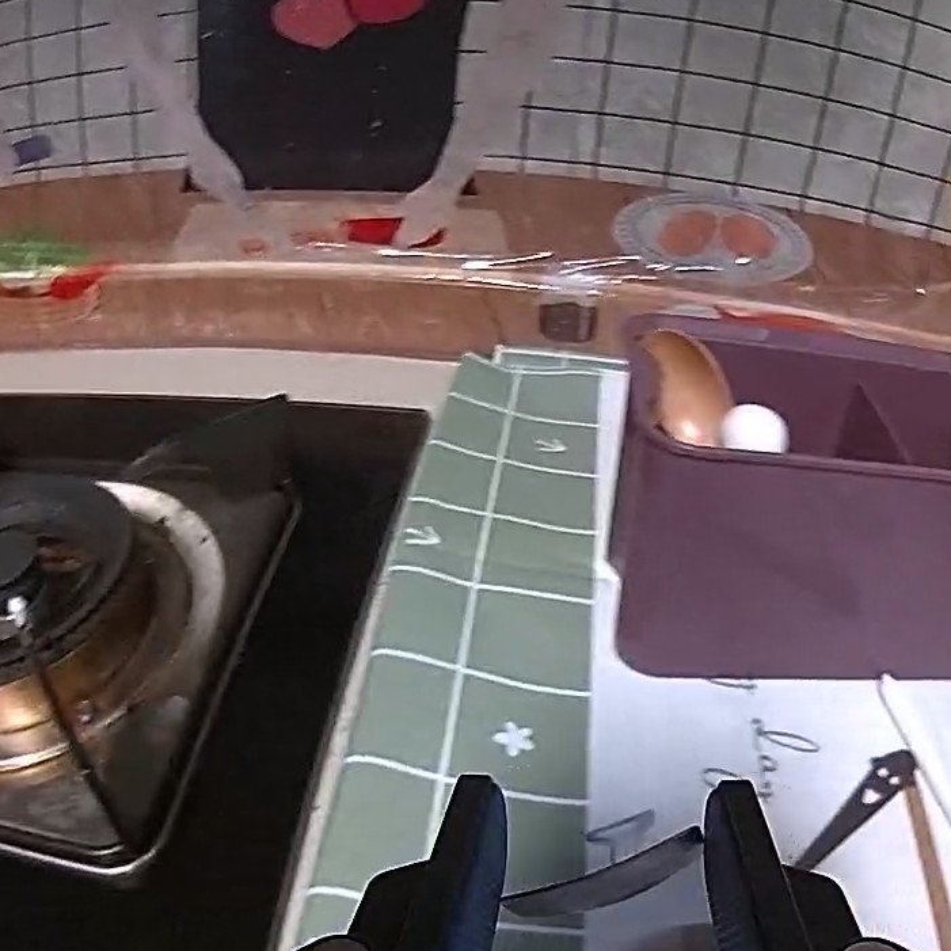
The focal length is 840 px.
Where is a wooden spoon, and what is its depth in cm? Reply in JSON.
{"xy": [691, 384], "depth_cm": 29.0}
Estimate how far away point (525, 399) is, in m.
0.454
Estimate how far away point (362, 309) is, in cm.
46.9
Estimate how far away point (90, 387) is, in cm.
43.2
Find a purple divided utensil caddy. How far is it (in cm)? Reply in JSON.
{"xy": [849, 555], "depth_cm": 27.6}
